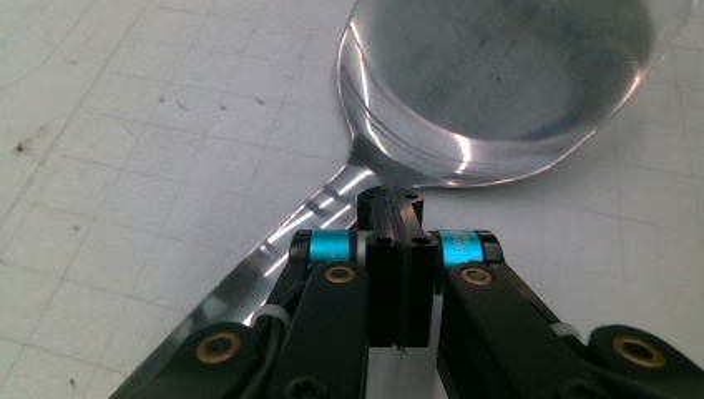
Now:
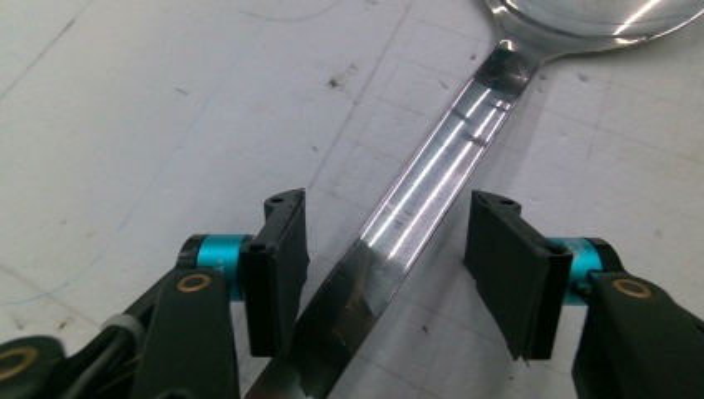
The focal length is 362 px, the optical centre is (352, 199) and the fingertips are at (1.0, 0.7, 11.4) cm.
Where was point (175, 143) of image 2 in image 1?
out of view
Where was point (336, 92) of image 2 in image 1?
[21, 156]
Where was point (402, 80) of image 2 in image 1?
[90, 135]
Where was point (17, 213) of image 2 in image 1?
out of view
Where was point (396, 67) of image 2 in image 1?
[86, 121]
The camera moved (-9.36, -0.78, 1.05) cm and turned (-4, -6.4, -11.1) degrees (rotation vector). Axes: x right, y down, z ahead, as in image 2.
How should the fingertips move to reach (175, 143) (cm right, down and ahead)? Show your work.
In image 1: out of view, so can't triangulate
Depth by eye ≈ 12.6 cm
Right of the camera = (x − centre x) × depth ÷ focal length = (175 − 352) × 12.6 ÷ 362 = -6.2 cm
Down from the camera = (y − centre y) × depth ÷ focal length = (143 − 199) × 12.6 ÷ 362 = -1.9 cm
From the fingertips = (right, down, depth) − fingertips = (-6.2, -1.9, 12.6) − (1.0, 0.7, 11.4) = (-7.2, -2.6, 1.2) cm
Between the fingers? no
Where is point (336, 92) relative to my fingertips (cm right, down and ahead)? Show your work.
In image 1: (21, 156)
Lens distortion: small
Without the rotation = (21, 156) rotated by (4, 6.4, 11.1) degrees = (99, 80)
Shift in x = 99 − 336 = -237 px
Pixels from centre = 99 − 352 = -253 px
Depth = (focal length × move right − pixels from centre × move ahead) ÷ shift = (362 × (-9.36) − (-253) × 1.05) ÷ (-237) = (-3388.32 − (-265.65)) ÷ (-237) = -3122.67 ÷ (-237) = 13.2 cm
Right of the camera = (x − centre x) × depth ÷ focal length = (336 − 352) × 13.2 ÷ 362 = -0.6 cm
Down from the camera = (y − centre y) × depth ÷ focal length = (92 − 199) × 13.2 ÷ 362 = -3.9 cm
From the fingertips = (right, down, depth) − fingertips = (-0.6, -3.9, 13.2) − (1.0, 0.7, 11.4) = (-1.6, -4.6, 1.8) cm
Between the fingers? no
